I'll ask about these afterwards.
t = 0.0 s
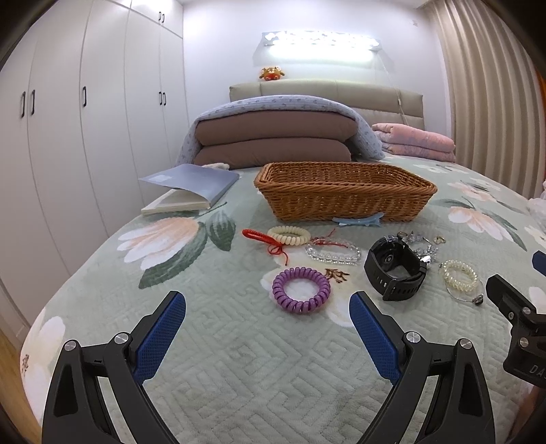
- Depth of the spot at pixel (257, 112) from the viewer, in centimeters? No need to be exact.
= 70
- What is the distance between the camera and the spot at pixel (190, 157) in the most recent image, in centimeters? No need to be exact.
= 78
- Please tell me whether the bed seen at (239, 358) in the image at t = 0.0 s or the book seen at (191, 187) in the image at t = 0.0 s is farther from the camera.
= book
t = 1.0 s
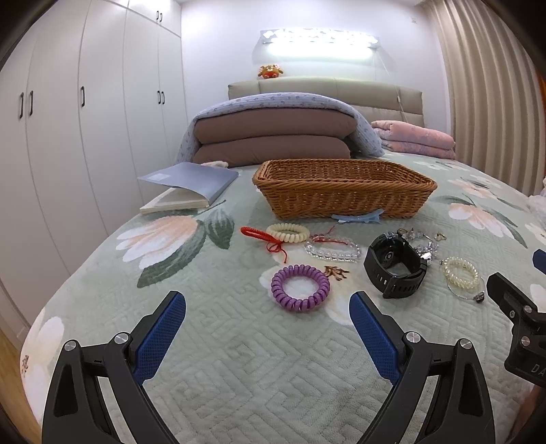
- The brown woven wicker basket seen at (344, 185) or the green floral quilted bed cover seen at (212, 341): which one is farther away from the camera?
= brown woven wicker basket
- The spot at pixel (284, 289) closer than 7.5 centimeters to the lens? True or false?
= False.
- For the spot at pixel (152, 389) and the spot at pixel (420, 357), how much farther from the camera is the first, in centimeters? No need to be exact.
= 5
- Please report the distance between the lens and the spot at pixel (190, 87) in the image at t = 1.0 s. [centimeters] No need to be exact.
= 169
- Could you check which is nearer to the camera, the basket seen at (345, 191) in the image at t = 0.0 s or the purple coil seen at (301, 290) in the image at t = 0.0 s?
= purple coil
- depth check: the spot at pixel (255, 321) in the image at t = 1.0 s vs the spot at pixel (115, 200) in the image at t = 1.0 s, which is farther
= spot at pixel (115, 200) in the image at t = 1.0 s
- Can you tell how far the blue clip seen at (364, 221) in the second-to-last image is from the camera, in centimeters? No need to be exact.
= 28
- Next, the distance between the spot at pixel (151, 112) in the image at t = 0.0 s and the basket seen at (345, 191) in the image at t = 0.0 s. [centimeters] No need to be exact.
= 167
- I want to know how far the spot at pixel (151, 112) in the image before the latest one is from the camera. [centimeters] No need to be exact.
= 125
